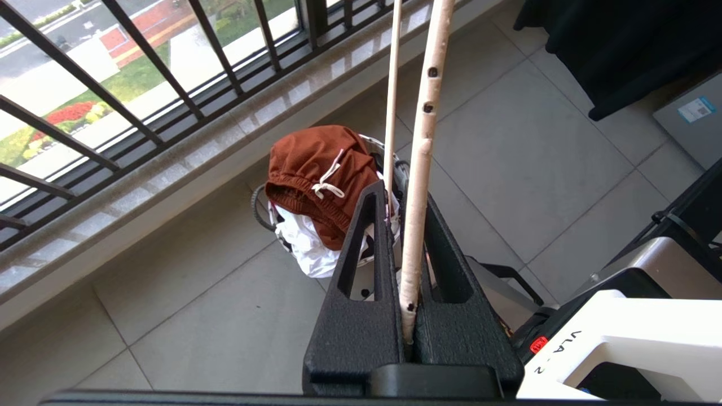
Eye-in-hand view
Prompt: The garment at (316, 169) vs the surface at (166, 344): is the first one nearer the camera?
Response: Yes

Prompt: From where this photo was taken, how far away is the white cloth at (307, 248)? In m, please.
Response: 0.894

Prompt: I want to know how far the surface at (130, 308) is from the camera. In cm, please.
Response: 119.1

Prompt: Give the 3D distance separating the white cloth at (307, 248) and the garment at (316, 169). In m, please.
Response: 0.193

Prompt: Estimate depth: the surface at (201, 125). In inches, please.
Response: 40.1

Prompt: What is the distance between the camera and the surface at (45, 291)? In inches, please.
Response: 42.5

